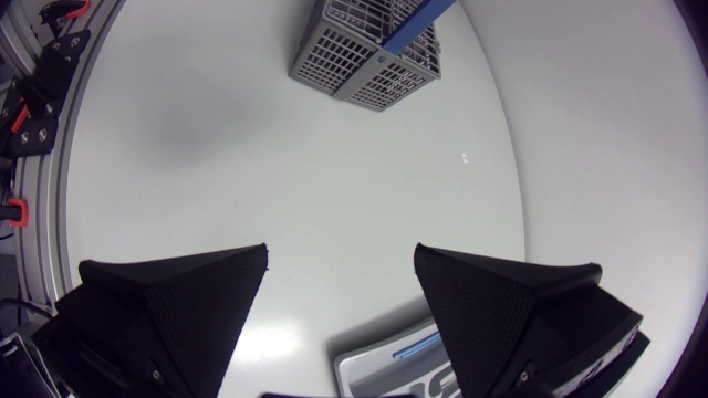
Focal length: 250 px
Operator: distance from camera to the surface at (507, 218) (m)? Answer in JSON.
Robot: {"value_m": 0.495}
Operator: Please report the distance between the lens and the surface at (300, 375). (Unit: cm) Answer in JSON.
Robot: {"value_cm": 23.8}
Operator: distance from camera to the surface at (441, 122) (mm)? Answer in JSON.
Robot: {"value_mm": 424}
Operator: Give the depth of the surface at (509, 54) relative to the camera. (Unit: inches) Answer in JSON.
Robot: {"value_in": 21.4}
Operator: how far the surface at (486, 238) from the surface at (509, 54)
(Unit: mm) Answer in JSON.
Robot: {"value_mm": 539}
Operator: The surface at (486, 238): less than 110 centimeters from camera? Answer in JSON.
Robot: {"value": true}
